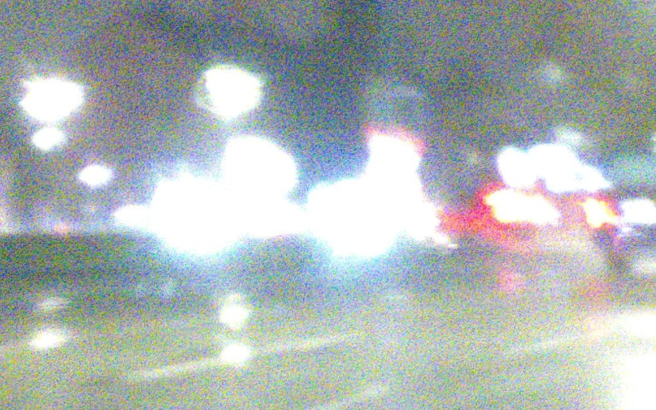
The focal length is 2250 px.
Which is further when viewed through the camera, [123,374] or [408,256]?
[408,256]

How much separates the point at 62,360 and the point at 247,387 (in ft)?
7.21

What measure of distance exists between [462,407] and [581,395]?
143 cm

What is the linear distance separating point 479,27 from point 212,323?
81.0 feet

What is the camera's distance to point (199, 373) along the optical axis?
1701 cm

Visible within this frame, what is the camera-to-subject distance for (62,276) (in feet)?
95.4

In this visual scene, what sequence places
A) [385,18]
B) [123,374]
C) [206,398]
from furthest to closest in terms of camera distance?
[385,18] > [123,374] > [206,398]

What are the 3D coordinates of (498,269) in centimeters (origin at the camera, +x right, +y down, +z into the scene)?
(344, 129, 4538)

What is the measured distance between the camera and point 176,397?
15.2 m

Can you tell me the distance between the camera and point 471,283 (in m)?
45.5

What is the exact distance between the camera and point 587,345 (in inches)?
772

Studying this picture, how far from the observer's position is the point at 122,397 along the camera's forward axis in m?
15.6

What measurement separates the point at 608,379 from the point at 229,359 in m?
3.34

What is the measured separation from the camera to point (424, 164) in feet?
149

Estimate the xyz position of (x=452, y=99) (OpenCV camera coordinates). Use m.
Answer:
(2.50, -2.11, 45.40)

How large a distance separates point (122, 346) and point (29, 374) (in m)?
3.25

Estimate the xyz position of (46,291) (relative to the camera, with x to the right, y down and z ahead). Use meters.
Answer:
(-3.31, 1.01, 26.60)

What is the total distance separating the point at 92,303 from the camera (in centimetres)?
2463

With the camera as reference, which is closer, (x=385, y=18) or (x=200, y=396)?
(x=200, y=396)

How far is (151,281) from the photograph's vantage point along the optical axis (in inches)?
1117

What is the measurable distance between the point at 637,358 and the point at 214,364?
3513 mm

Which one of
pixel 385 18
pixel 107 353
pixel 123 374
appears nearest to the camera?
pixel 123 374

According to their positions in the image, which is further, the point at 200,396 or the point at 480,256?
the point at 480,256
